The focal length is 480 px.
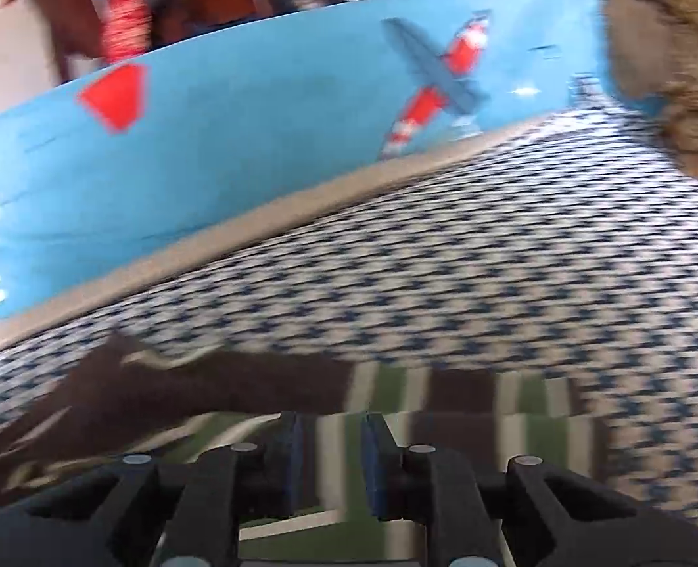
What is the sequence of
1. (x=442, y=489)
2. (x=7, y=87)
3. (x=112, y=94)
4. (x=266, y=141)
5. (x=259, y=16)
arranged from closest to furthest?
(x=442, y=489) < (x=112, y=94) < (x=266, y=141) < (x=259, y=16) < (x=7, y=87)

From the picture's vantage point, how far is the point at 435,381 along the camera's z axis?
25.2 centimetres

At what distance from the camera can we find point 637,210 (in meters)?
0.352

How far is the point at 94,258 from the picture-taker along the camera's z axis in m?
0.368

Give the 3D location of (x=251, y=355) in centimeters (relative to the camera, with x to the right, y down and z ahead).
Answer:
(-5.7, 4.2, 27.9)

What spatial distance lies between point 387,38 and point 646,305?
0.333 metres

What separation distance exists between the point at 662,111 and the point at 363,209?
1.069ft

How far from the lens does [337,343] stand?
28.9cm

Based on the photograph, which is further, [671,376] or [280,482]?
[671,376]

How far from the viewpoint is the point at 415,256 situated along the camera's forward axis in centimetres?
34.3

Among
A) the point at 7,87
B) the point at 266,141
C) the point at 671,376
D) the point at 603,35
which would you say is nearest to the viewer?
the point at 671,376

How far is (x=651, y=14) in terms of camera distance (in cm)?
39.9

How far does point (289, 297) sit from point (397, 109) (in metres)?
0.232

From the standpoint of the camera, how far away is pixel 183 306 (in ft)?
1.099

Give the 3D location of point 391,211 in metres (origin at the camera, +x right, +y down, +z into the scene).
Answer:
(0.035, -0.059, 0.397)

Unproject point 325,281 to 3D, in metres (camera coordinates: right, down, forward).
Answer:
(-0.016, -0.001, 0.336)

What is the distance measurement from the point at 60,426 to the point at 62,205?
19.5cm

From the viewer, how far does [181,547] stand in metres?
0.058

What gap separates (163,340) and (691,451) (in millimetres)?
321

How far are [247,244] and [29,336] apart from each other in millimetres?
198

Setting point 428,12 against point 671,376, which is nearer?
point 671,376

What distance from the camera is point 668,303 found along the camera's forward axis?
26.8 cm

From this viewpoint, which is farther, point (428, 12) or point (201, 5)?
point (201, 5)
